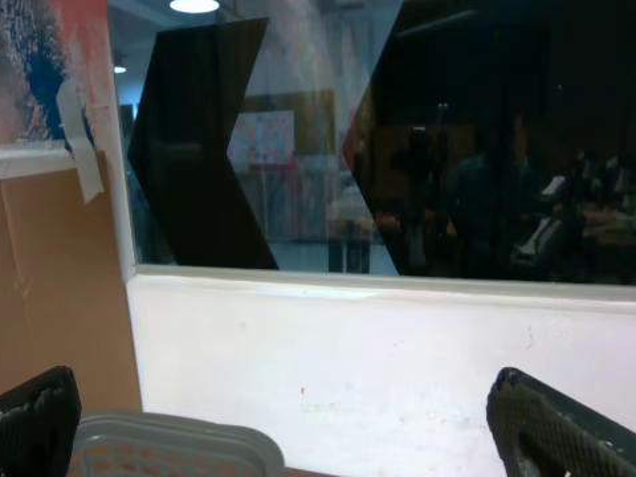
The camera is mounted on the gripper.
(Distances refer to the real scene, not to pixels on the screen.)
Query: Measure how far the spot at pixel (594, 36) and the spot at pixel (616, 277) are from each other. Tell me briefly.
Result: I get 34.1cm.
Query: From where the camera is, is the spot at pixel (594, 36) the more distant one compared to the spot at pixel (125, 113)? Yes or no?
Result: No.
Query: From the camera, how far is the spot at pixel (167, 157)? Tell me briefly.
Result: The spot at pixel (167, 157) sits about 79.2cm away.
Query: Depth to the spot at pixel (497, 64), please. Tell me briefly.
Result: Maybe 64.3cm.
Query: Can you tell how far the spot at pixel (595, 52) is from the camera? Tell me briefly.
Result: Somewhere near 61.7cm.
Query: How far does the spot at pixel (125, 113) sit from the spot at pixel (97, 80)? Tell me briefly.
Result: Somewhere around 7.7cm.
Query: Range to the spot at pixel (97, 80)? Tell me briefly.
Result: Roughly 73.0cm from the viewpoint.
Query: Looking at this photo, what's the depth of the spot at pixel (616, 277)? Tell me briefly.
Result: Maybe 66.5cm.
